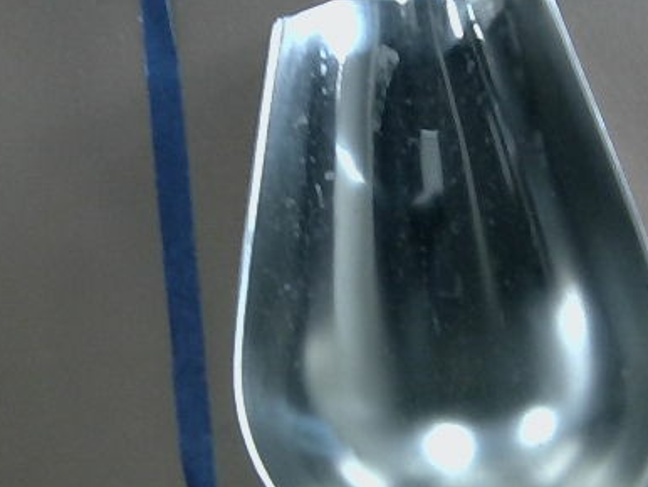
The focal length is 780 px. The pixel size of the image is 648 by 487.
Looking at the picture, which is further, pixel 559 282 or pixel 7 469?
pixel 7 469

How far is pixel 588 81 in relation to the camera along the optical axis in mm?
208

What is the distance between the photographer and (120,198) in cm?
22.7

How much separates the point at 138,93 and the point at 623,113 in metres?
0.136

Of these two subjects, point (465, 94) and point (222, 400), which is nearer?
point (465, 94)

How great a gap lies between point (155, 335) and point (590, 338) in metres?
0.120

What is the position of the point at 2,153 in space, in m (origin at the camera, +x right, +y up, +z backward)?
(-0.093, 0.026, -0.231)

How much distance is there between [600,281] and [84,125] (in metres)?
0.150

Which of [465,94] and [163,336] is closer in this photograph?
[465,94]

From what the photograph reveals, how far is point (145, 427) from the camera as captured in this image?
0.746 feet

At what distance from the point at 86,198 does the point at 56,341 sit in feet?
0.138

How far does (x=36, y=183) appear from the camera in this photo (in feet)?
0.755

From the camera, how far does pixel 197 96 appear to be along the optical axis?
223 millimetres

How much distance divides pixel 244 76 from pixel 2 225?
0.083m

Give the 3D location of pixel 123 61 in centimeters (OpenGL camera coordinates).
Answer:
(-5.7, 5.2, -22.6)

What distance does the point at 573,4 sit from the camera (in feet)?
0.683

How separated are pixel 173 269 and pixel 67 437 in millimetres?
57

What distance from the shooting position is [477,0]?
0.207 meters

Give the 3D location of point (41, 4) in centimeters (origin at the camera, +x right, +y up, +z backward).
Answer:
(-8.2, 6.9, -22.9)

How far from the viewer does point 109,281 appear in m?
0.228

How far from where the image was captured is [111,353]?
228mm
